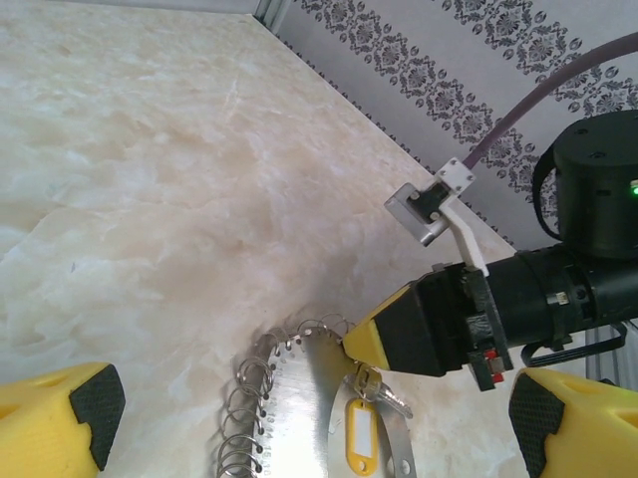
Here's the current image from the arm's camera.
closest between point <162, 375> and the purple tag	Not in frame.
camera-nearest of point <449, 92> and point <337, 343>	Point <337, 343>.
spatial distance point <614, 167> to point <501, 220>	513 mm.
